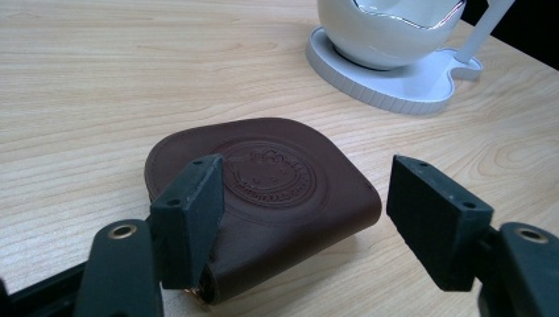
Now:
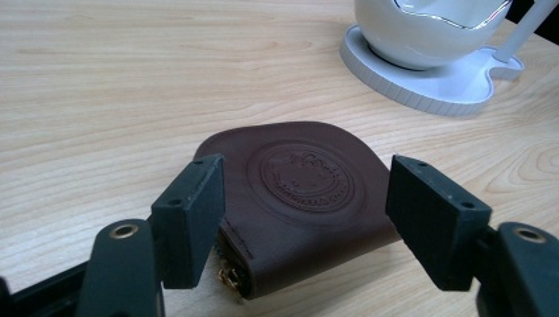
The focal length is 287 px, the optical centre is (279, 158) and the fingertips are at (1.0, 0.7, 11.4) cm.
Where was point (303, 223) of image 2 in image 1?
[265, 220]
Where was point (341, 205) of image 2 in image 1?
[303, 199]
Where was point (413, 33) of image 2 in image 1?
[375, 33]
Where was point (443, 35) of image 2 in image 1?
[403, 35]
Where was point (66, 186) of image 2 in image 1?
out of view
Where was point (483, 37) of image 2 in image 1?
[441, 37]
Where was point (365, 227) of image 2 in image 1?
[329, 219]
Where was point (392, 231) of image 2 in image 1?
[356, 221]
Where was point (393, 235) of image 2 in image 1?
[358, 225]
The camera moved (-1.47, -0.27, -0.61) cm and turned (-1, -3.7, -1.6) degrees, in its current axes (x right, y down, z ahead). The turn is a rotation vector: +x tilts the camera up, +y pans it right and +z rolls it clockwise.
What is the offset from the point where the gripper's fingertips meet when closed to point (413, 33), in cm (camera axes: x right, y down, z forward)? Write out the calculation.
Same point in image 1: (375, 33)
Lens distortion: small, but the point shifts too little to triangulate reliably
Depth ~ 24.8 cm
Right of the camera = (x - centre x) * depth / focal length = (413 - 279) * 24.8 / 287 = 11.6 cm
Down from the camera = (y - centre y) * depth / focal length = (33 - 158) * 24.8 / 287 = -10.8 cm
Offset = (right, down, depth) - fingertips = (11.6, -10.8, 24.8) - (1.0, 0.7, 11.4) = (10.6, -11.5, 13.4) cm
Would closing now pinch that exact spot? no
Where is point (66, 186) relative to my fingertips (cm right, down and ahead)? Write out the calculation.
Same point in image 1: out of view, so can't triangulate
Depth ~ 14.9 cm
Right of the camera = (x - centre x) * depth / focal length = (66 - 279) * 14.9 / 287 = -11.1 cm
Down from the camera = (y - centre y) * depth / focal length = (186 - 158) * 14.9 / 287 = 1.5 cm
Offset = (right, down, depth) - fingertips = (-11.1, 1.5, 14.9) - (1.0, 0.7, 11.4) = (-12.1, 0.8, 3.5) cm
Would closing now pinch that exact spot? no
